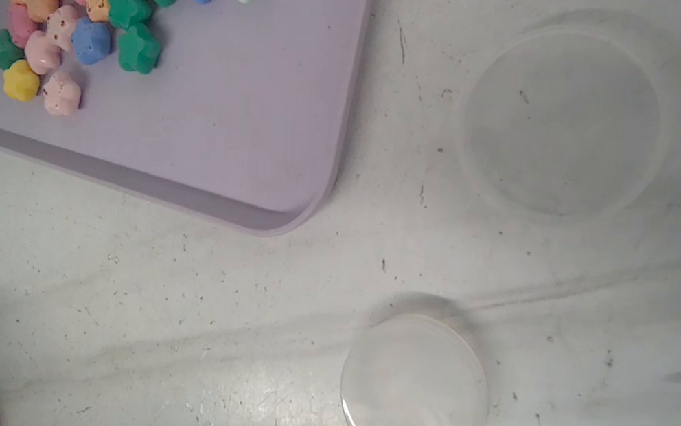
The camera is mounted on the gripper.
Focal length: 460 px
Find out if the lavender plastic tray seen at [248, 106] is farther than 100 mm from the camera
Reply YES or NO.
YES.
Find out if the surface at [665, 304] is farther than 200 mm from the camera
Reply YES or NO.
NO.
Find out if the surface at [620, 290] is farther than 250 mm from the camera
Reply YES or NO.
NO.
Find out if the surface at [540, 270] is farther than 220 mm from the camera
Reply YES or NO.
NO.
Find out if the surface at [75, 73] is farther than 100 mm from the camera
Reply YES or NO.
YES.
